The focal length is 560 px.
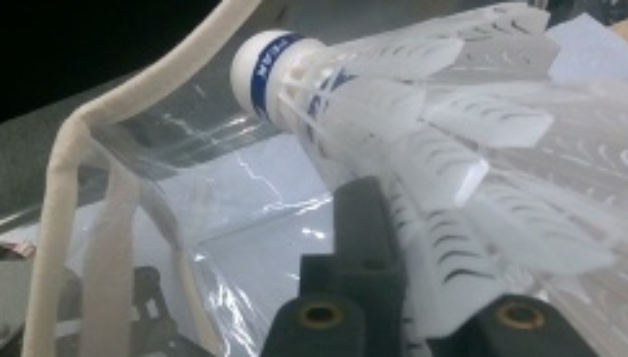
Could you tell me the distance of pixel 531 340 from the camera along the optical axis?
0.064m

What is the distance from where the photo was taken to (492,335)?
65mm

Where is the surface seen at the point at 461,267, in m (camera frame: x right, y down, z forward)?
(0.021, 0.013, 0.079)

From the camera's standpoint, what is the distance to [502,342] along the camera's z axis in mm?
64

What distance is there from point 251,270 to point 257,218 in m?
0.038

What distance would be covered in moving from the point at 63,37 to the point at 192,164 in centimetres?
63.3

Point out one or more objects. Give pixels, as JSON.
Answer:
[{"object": "shuttlecock", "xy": [461, 156]}]

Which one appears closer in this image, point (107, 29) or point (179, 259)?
point (179, 259)

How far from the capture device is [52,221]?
152 millimetres

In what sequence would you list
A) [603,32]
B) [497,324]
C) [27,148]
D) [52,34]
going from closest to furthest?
[497,324]
[603,32]
[52,34]
[27,148]

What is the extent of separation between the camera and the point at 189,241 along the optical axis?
357 mm

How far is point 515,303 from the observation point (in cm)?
7.1

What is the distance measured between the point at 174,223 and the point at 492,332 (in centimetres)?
31.1

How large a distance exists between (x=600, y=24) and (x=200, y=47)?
39.8 centimetres

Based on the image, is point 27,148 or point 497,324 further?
point 27,148

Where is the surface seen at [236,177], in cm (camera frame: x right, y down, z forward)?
(-5.2, -0.1, 38.6)

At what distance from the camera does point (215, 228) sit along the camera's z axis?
14.21 inches

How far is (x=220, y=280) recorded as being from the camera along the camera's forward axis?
0.336 m
